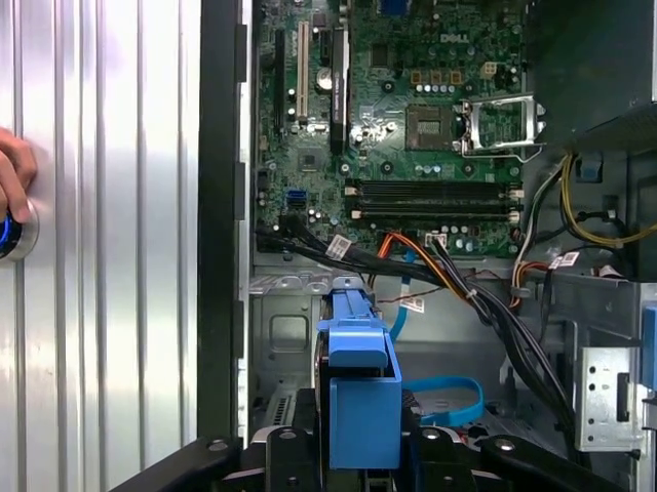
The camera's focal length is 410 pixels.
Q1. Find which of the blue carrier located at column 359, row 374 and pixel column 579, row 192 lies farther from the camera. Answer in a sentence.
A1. Pixel column 579, row 192 lies farther out.

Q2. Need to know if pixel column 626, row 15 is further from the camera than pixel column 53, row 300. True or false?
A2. false

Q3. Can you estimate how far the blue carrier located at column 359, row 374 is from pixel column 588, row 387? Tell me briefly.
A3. Close to 0.187 meters.

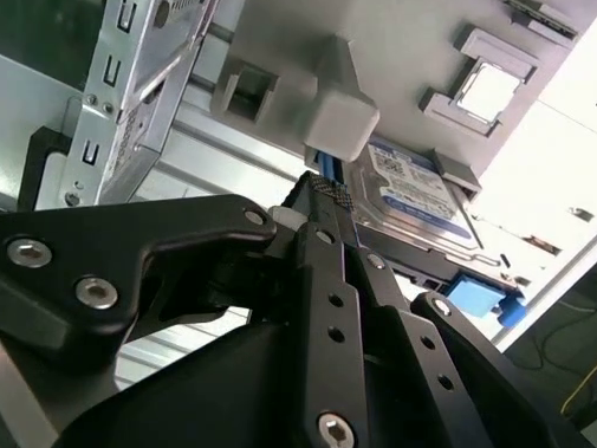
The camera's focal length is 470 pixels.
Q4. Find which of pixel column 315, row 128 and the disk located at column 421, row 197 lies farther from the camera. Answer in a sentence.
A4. The disk located at column 421, row 197 lies farther out.

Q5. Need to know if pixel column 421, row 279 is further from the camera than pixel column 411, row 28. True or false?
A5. false

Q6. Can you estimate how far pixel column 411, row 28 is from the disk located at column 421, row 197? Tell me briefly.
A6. Close to 0.122 meters.

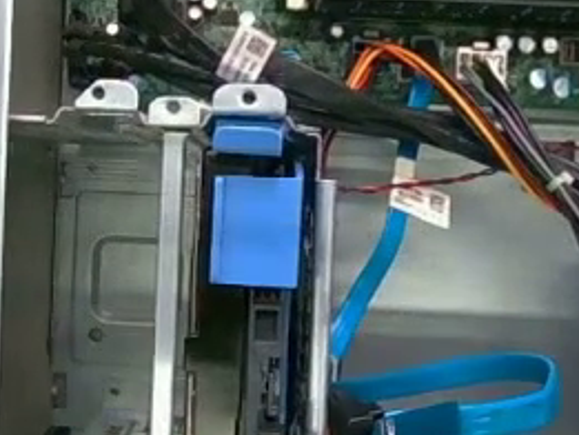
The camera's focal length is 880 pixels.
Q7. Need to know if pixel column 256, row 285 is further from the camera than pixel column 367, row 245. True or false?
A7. false

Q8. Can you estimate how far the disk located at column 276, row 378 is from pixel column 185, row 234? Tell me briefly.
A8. Close to 0.042 meters.

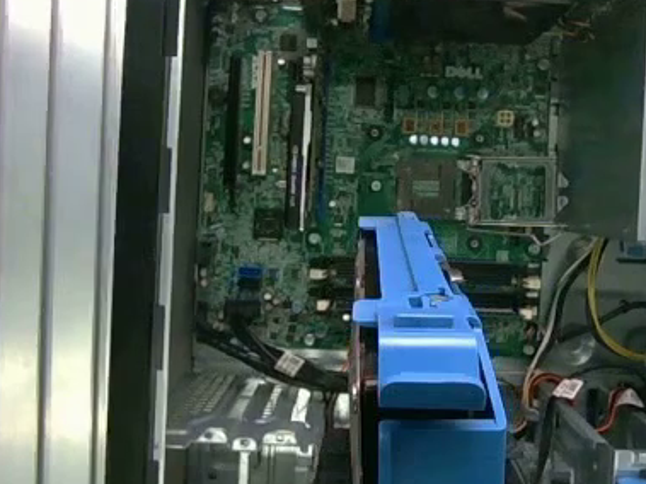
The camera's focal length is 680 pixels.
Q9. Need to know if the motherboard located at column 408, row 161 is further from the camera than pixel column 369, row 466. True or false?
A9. true

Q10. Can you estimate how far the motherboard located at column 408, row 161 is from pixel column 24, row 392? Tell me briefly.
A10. Close to 0.329 meters.

